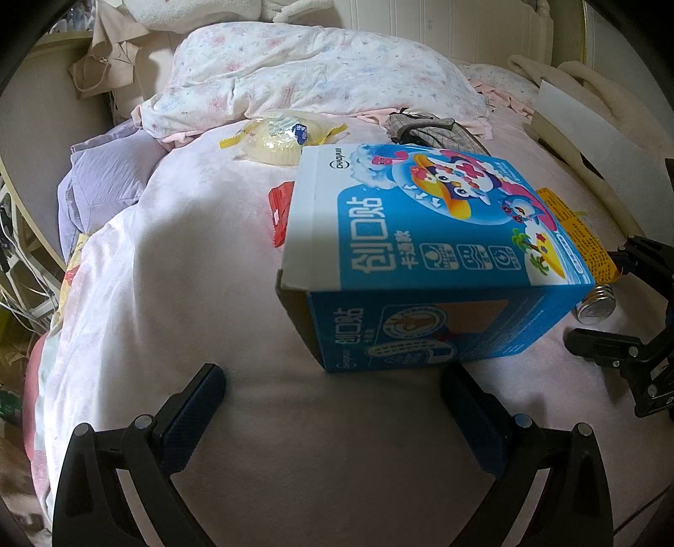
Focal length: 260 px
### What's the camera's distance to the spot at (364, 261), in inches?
2.5 inches

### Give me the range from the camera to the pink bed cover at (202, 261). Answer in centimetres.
15.3 centimetres

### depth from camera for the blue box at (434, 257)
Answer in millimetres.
64 millimetres

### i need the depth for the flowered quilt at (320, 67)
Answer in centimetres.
26.8 centimetres

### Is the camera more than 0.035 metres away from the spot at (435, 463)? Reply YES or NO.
YES

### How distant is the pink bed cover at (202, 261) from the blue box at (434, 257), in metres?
0.144 metres

